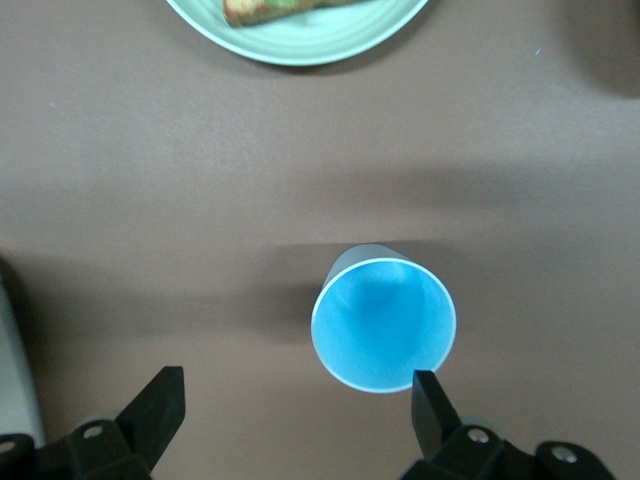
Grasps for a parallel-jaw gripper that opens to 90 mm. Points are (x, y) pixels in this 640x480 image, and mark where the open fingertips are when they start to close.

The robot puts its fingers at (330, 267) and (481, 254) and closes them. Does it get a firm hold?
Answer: No

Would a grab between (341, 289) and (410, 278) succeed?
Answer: No

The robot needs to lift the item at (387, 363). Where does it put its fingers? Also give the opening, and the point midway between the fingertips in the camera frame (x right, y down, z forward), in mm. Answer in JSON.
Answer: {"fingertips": [[307, 330], [449, 285]], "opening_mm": 90, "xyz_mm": [33, 39, 235]}

